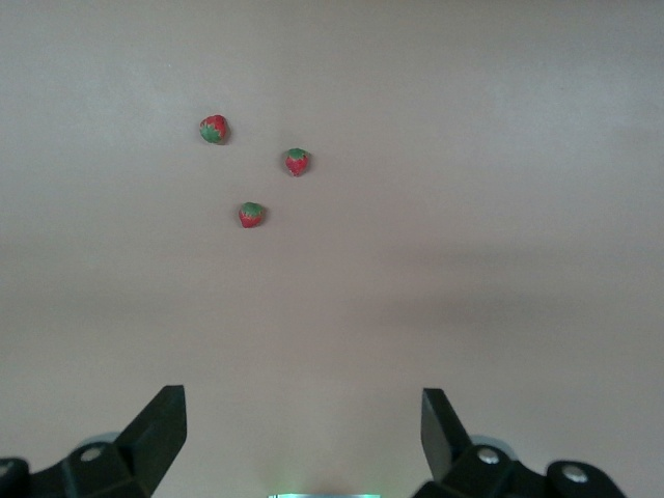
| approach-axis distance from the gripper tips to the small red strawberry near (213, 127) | 380 mm |
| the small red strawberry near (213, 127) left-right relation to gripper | left |
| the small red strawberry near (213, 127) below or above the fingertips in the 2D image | above |
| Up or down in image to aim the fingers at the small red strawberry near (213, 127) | up |
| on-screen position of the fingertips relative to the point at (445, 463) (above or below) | above |
